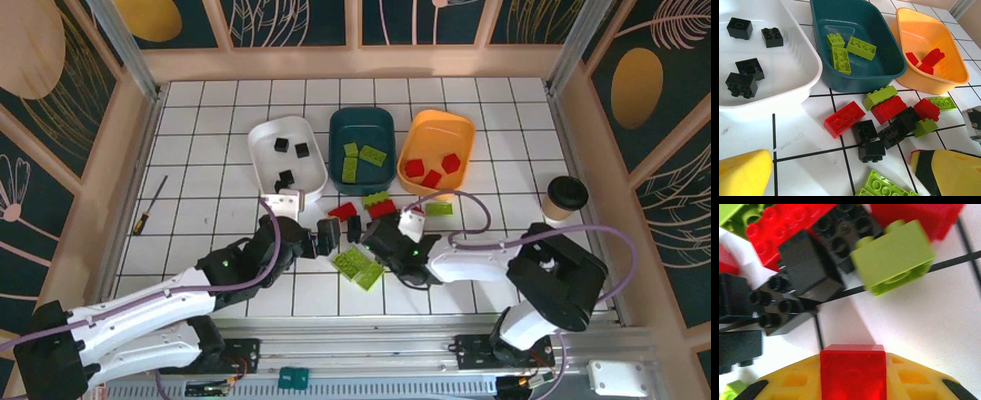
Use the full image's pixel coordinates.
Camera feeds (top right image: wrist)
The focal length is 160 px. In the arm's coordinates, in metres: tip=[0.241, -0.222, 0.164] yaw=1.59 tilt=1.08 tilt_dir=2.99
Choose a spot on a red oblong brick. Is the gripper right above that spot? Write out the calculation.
Red oblong brick: at (844, 118)
Where the gripper would land: (815, 185)
Gap right in the image ≈ 0.033 m
Gap up in the image ≈ 0.095 m
Image right, in the arm's axes = (cos(yaw), sin(yaw)) = (cos(1.59), sin(1.59)) = (-0.019, 1.000)
Image up, in the arm's axes = (-sin(yaw), cos(yaw)) = (-1.000, -0.019)
Move = gap right × image right + gap up × image up = 0.033 × (-0.019, 1.000) + 0.095 × (-1.000, -0.019) = (-0.096, 0.031) m
Target = tip + move = (0.241, -0.222) + (-0.096, 0.031) = (0.145, -0.191) m
Distance to move = √((-0.096)² + 0.031²) = 0.101 m
Lined up (within 0.02 m)? 0.101 ≥ 0.02, so no
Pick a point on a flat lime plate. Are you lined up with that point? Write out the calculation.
Flat lime plate: at (942, 103)
Where the gripper would land: (815, 185)
Gap right in the image ≈ 0.260 m
Gap up in the image ≈ 0.172 m
Image right, in the arm's axes = (cos(yaw), sin(yaw)) = (cos(1.59), sin(1.59)) = (-0.019, 1.000)
Image up, in the arm's axes = (-sin(yaw), cos(yaw)) = (-1.000, -0.019)
Move = gap right × image right + gap up × image up = 0.260 × (-0.019, 1.000) + 0.172 × (-1.000, -0.019) = (-0.177, 0.257) m
Target = tip + move = (0.241, -0.222) + (-0.177, 0.257) = (0.064, 0.035) m
Distance to move = √((-0.177)² + 0.257²) = 0.312 m
Lined up (within 0.02 m)? 0.312 ≥ 0.02, so no
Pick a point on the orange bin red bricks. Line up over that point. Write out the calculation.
Orange bin red bricks: at (934, 56)
Where the gripper would land: (815, 185)
Gap right in the image ≈ 0.255 m
Gap up in the image ≈ 0.292 m
Image right, in the arm's axes = (cos(yaw), sin(yaw)) = (cos(1.59), sin(1.59)) = (-0.019, 1.000)
Image up, in the arm's axes = (-sin(yaw), cos(yaw)) = (-1.000, -0.019)
Move = gap right × image right + gap up × image up = 0.255 × (-0.019, 1.000) + 0.292 × (-1.000, -0.019) = (-0.297, 0.249) m
Target = tip + move = (0.241, -0.222) + (-0.297, 0.249) = (-0.056, 0.027) m
Distance to move = √((-0.297)² + 0.249²) = 0.388 m
Lined up already (within 0.02 m)? 0.388 ≥ 0.02, so no
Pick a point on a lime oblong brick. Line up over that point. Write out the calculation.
Lime oblong brick: at (879, 98)
Where the gripper would land: (815, 185)
Gap right in the image ≈ 0.093 m
Gap up in the image ≈ 0.140 m
Image right, in the arm's axes = (cos(yaw), sin(yaw)) = (cos(1.59), sin(1.59)) = (-0.019, 1.000)
Image up, in the arm's axes = (-sin(yaw), cos(yaw)) = (-1.000, -0.019)
Move = gap right × image right + gap up × image up = 0.093 × (-0.019, 1.000) + 0.140 × (-1.000, -0.019) = (-0.142, 0.090) m
Target = tip + move = (0.241, -0.222) + (-0.142, 0.090) = (0.099, -0.132) m
Distance to move = √((-0.142)² + 0.090²) = 0.168 m
Lined up already (within 0.02 m)? 0.168 ≥ 0.02, so no
